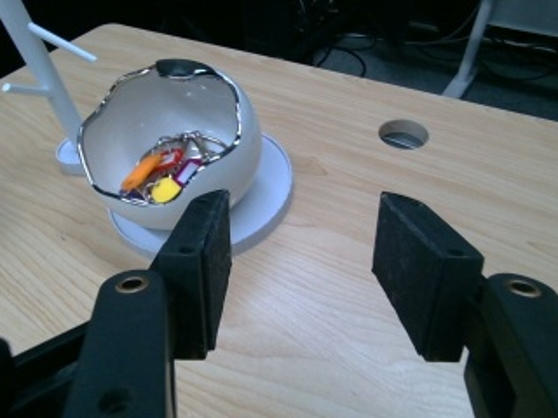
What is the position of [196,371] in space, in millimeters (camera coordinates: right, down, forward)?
(-54, 107, 247)

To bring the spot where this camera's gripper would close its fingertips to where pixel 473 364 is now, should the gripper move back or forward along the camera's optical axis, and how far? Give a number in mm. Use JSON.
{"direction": "back", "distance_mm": 40}

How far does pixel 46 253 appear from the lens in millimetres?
319

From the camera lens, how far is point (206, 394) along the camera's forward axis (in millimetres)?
237

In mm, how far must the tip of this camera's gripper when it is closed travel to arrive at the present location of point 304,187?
240

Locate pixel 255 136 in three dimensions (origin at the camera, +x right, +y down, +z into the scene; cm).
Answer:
(-1.7, -5.2, 27.4)

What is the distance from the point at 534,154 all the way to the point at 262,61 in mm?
338

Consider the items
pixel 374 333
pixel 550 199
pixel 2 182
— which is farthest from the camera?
pixel 2 182

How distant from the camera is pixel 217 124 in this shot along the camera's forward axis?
34.4 centimetres

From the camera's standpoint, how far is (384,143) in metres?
0.38

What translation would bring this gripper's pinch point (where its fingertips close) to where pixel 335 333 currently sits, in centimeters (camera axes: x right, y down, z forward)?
(3.1, 7.8, 14.5)

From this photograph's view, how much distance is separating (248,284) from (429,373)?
135 millimetres

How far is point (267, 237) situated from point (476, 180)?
0.641 ft

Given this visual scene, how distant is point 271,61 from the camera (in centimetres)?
50.9

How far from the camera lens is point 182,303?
75 mm

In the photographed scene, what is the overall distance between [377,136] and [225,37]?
1.37 m

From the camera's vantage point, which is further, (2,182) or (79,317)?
(2,182)

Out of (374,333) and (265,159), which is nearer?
(374,333)

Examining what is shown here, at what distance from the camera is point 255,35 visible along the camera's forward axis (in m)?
1.70

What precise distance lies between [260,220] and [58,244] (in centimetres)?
17.9

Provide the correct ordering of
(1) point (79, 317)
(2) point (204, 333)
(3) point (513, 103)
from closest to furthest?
(2) point (204, 333) < (1) point (79, 317) < (3) point (513, 103)

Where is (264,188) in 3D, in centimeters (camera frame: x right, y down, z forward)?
(-1.3, -1.8, 33.3)

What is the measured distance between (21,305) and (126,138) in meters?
0.16

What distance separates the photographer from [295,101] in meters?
0.44

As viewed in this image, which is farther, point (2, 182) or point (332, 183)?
point (2, 182)

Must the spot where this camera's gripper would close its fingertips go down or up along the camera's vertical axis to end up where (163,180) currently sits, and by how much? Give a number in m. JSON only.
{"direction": "up", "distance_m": 0.030}

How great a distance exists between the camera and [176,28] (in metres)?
1.51
